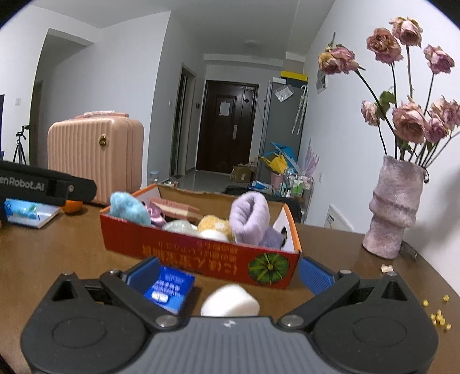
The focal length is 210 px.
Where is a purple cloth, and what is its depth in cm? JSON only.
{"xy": [249, 215], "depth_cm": 34.3}
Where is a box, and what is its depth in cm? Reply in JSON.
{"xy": [230, 261], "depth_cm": 29.9}
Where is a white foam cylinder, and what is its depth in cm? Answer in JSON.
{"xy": [230, 300], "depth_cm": 19.9}
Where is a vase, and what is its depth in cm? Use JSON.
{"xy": [395, 201], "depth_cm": 37.3}
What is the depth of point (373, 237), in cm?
44.0
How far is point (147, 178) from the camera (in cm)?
276.9
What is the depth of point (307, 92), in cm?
249.0
